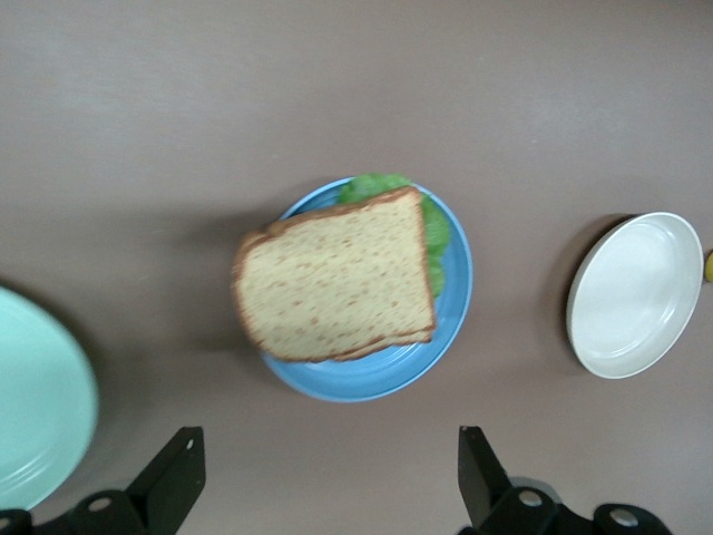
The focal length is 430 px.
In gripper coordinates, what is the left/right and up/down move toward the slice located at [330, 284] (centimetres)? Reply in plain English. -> In the tool frame, pointing the fingers straight at the slice located at [330, 284] calls for a shift of 1.2 centimetres left and 3.9 centimetres up.
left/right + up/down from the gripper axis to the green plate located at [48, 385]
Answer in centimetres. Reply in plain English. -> The sideways and vertical offset from the gripper's axis to the green plate located at [48, 385] is 21.5 centimetres left and 3.2 centimetres down.
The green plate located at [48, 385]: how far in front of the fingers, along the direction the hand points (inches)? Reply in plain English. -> The green plate located at [48, 385] lies ahead of the gripper tips, along the gripper axis, by 5.6 inches.
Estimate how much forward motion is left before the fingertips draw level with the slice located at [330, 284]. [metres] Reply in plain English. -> The approach-axis offset between the TCP and the slice located at [330, 284] is 0.160 metres.
